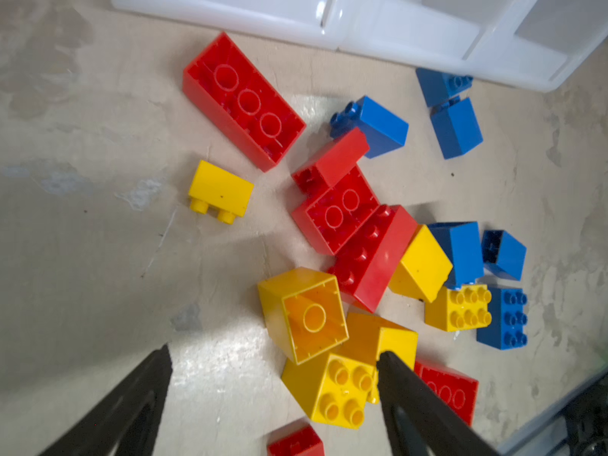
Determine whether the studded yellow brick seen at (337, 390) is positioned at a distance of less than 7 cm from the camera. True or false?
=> False
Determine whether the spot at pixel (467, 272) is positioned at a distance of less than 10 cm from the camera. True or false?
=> False
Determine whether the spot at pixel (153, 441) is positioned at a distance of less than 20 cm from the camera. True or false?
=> True
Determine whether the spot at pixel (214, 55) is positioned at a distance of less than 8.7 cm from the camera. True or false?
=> False
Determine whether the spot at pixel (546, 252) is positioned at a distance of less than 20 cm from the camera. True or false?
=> False
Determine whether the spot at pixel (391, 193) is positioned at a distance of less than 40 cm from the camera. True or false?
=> True
